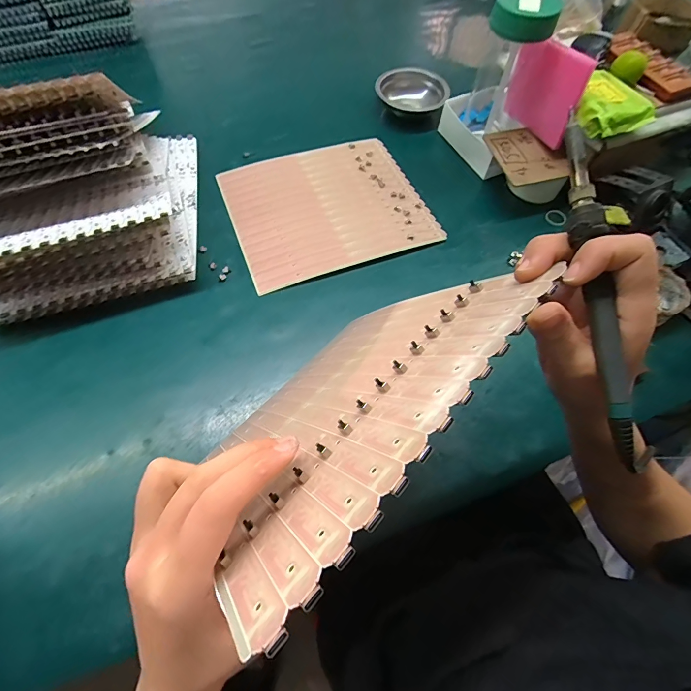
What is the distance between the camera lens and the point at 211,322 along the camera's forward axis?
0.467 metres

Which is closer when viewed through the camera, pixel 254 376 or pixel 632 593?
pixel 632 593

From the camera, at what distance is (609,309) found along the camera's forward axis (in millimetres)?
208

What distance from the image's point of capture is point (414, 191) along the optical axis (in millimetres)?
599

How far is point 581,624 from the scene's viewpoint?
261mm

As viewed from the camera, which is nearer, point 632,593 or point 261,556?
point 261,556

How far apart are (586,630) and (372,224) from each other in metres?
0.498

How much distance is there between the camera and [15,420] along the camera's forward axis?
0.410 meters

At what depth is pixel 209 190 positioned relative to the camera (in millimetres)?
582

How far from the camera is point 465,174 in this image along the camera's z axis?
65.6 cm

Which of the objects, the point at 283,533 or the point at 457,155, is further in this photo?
the point at 457,155

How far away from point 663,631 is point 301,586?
0.239 metres

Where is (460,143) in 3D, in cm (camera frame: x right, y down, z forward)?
(19.8, -34.6, 63.8)

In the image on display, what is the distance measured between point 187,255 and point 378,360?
0.348 metres

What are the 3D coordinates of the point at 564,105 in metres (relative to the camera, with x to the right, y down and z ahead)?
(0.326, -0.357, 0.553)

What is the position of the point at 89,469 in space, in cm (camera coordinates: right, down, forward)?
(-26.6, 12.9, 38.6)

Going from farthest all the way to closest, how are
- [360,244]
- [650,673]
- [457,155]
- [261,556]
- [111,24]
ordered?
[111,24], [457,155], [360,244], [650,673], [261,556]

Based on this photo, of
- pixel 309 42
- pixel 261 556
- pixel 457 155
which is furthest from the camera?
pixel 309 42

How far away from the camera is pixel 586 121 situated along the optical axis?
50.9 cm

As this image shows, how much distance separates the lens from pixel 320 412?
0.850ft

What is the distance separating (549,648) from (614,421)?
16.9 cm

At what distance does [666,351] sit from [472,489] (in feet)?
1.035

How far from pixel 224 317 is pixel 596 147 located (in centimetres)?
57.2
